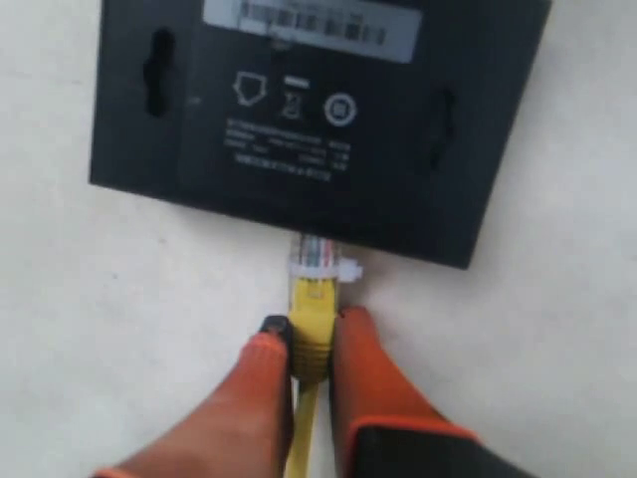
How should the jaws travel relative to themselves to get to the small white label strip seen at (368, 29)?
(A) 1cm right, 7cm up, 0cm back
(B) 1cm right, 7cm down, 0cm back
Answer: A
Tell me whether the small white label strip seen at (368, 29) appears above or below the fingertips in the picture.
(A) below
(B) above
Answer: B
